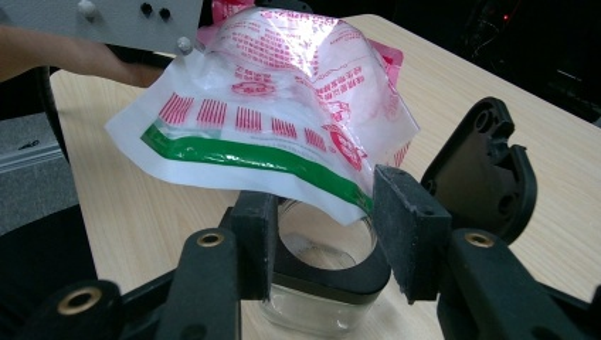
> What is the depth value of the bag at x=284, y=121? Answer in a sentence.
In camera coordinates, the bag at x=284, y=121 has a depth of 12.6 cm.
> Check: the point at x=560, y=128 nearer than 80 cm to camera?
yep
> If I'm looking through this camera, how far away is the point at x=16, y=197? Answer in a sentence.
From the viewpoint of this photo, the point at x=16, y=197 is 101.0 cm away.
> Camera-to-point at x=265, y=190 range? Answer in a sentence.
The depth of the point at x=265, y=190 is 9.3 cm.
